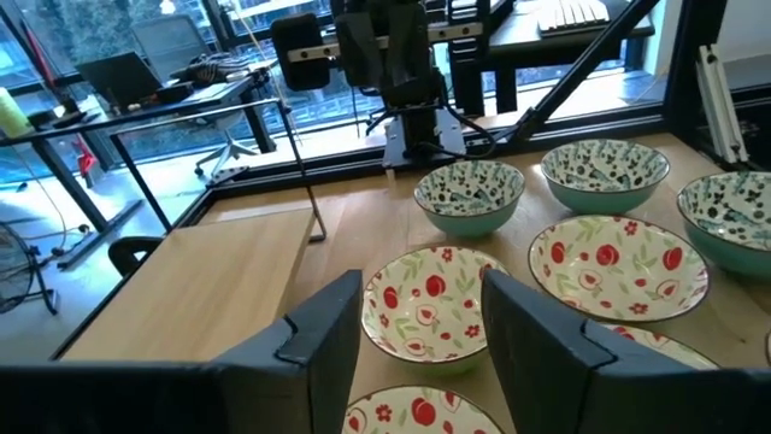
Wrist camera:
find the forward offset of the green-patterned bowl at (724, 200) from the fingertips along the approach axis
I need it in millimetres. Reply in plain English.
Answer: The forward offset of the green-patterned bowl at (724, 200) from the gripper's fingertips along the approach axis is 241 millimetres.
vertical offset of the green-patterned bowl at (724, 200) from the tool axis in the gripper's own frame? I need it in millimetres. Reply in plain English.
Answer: In the tool frame, the vertical correction needed to align with the green-patterned bowl at (724, 200) is 48 millimetres down.
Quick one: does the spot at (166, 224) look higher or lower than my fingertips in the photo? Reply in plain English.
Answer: The spot at (166, 224) is higher in the photo.
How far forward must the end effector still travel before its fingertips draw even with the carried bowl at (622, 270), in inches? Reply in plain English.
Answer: Along the tool axis, the carried bowl at (622, 270) sits beyond the tool tip by 7.8 inches.
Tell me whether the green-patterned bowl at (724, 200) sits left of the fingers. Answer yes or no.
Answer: No.
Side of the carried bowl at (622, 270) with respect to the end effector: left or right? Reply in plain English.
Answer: In the photo, the carried bowl at (622, 270) is found to the right of the gripper.
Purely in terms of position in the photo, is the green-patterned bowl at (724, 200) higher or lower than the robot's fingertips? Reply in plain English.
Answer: The green-patterned bowl at (724, 200) is higher in the photo.
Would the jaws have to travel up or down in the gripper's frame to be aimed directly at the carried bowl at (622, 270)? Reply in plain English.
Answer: In the gripper's own frame, the vertical direction toward the carried bowl at (622, 270) is down.
